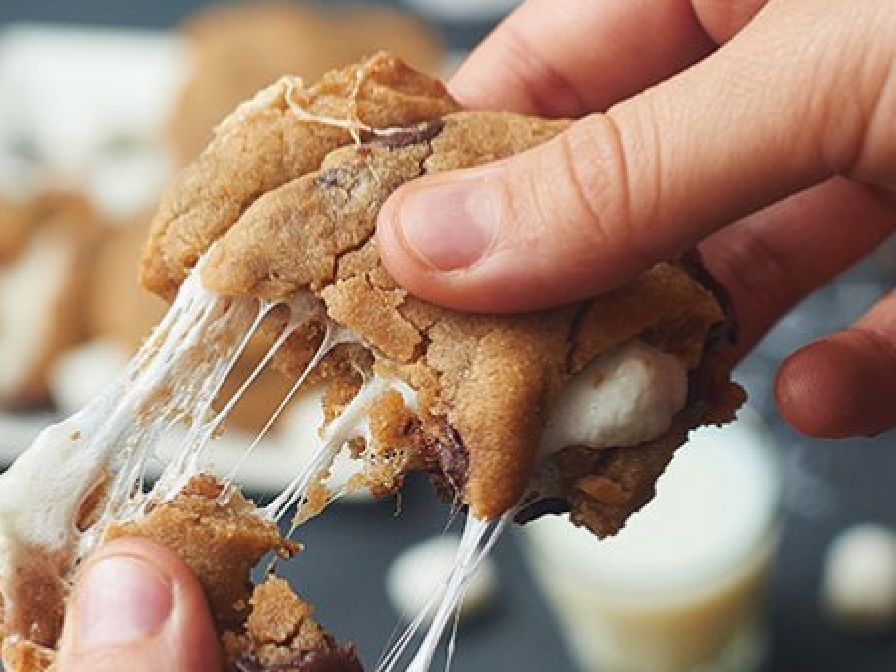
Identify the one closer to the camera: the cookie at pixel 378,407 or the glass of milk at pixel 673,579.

cookie

